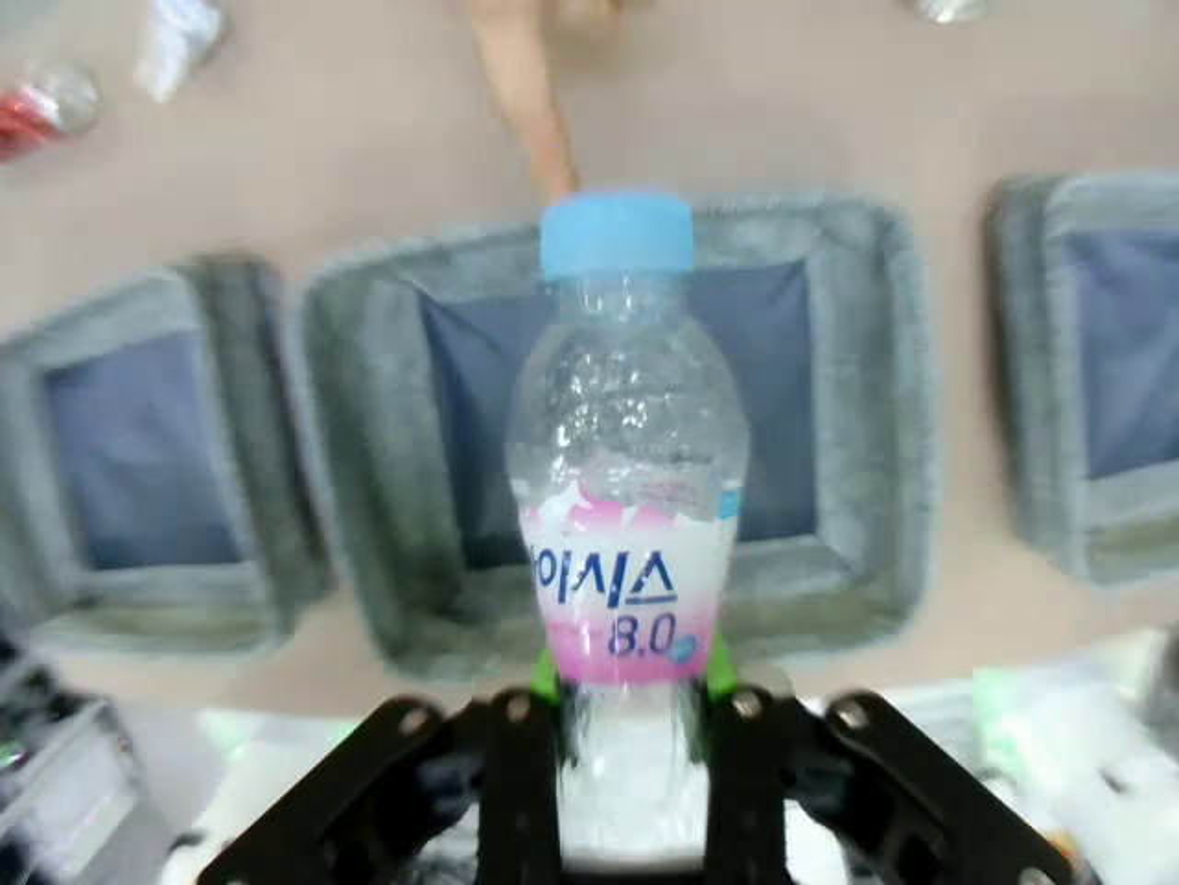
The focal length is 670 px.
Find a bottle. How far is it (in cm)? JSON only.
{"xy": [629, 434], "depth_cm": 11.0}
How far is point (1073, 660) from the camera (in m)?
0.527
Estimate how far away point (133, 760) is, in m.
1.797
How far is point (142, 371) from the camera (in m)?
0.374
